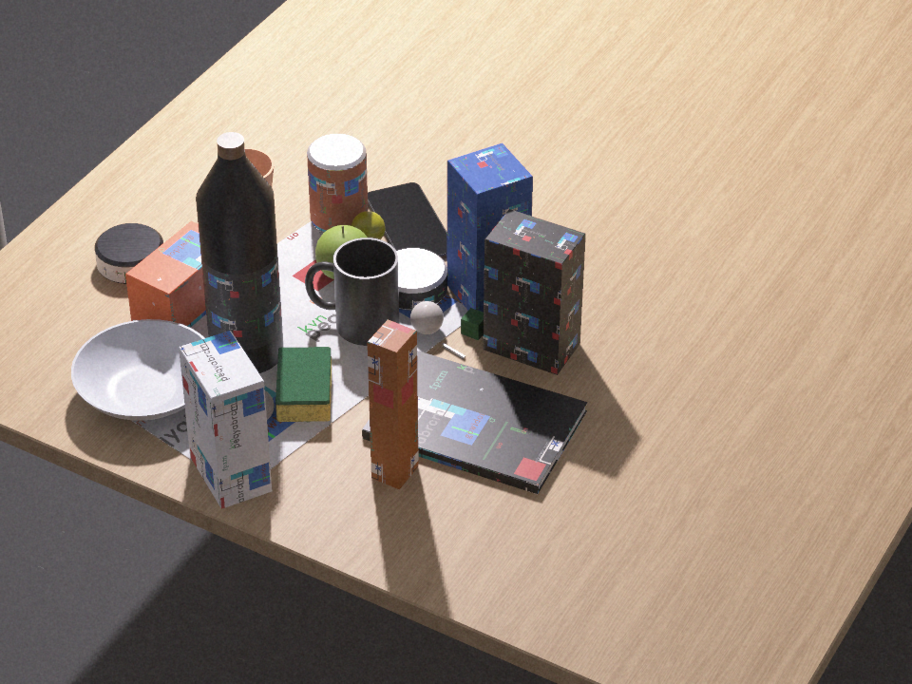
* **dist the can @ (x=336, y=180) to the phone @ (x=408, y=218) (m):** 0.12
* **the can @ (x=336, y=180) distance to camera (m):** 2.82
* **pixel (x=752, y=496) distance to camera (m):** 2.53
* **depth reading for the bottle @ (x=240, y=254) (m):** 2.56
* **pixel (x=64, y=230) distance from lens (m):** 2.89
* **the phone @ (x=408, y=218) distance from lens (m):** 2.89
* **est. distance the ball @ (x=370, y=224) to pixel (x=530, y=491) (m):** 0.47
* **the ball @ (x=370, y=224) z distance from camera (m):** 2.83
